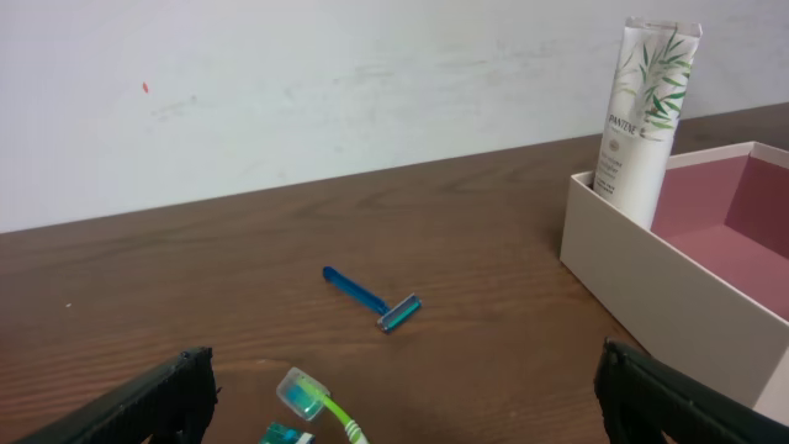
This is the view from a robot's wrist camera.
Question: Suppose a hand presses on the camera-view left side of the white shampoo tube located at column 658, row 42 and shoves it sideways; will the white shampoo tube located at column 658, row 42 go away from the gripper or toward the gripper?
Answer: Away from the gripper

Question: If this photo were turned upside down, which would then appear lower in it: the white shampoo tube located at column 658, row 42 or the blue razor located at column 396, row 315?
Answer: The white shampoo tube

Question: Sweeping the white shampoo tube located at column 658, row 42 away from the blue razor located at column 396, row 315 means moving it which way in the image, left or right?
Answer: Right

